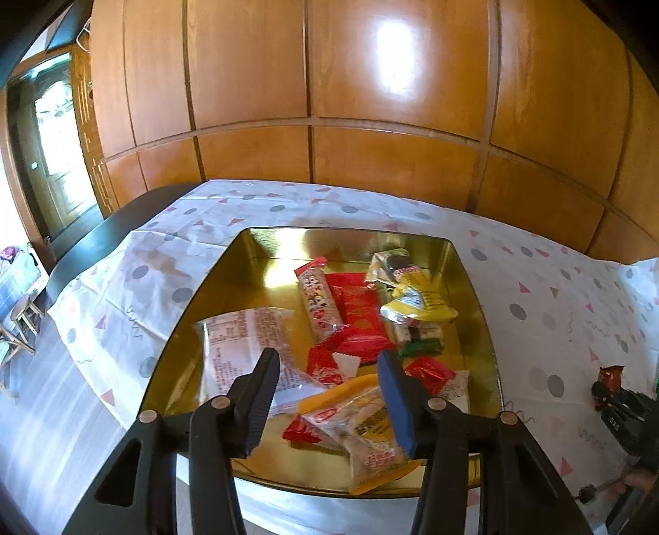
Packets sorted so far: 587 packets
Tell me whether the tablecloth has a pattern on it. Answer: Yes, the tablecloth has a pattern of dots, triangles and squiggles.
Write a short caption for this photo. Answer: A gripper hovers over a gold tray of colorful snack packets.
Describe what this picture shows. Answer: Black gripper jaws with blue tips reach toward a shiny gold tray of assorted snack packets on a table with a white patterned cloth, with wooden panels behind it.
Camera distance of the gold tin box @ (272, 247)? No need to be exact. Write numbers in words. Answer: Thirty-four centimetres.
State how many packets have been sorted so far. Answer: 587 packets
